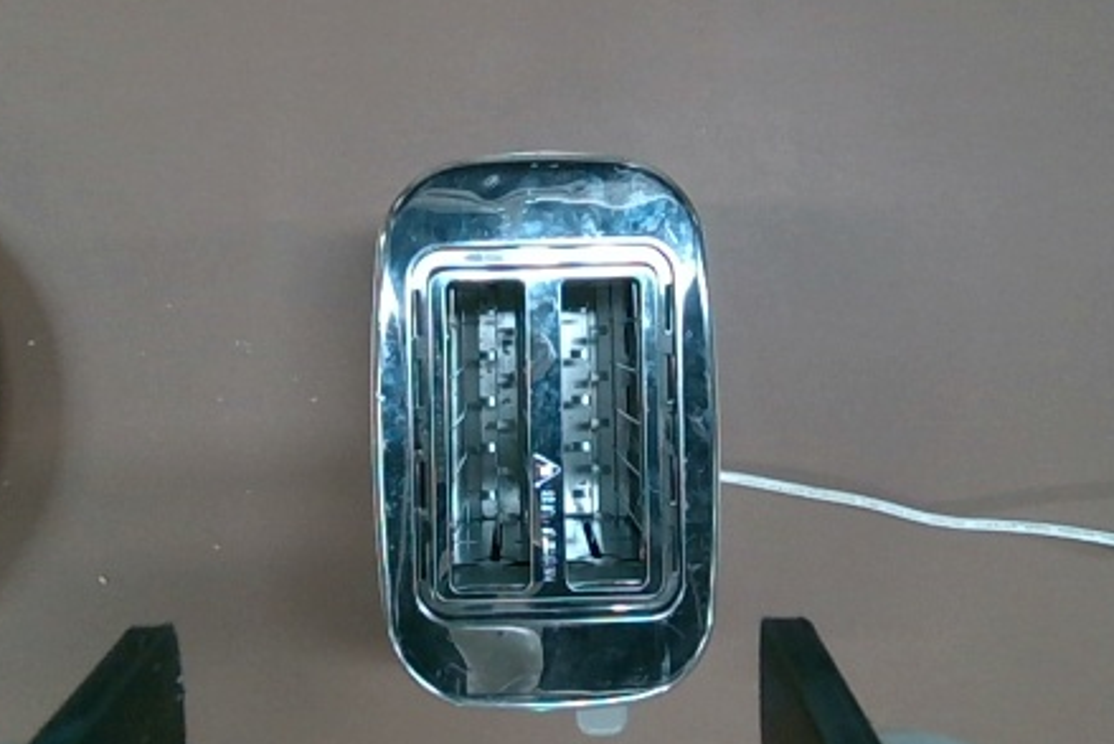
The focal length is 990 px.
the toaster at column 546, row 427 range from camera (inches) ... 17.5
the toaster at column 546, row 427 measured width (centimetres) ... 15.5
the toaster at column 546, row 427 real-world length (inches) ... 9.7
